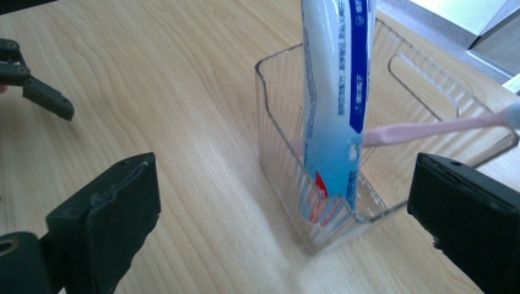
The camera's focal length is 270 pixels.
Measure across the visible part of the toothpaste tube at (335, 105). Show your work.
Physical size ≈ 3.6 cm
Edges: (304, 105), (364, 105)
Size in pixels = 364 - 304 = 60 px
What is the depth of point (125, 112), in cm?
27.4
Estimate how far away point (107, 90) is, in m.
0.29
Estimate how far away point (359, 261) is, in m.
0.20
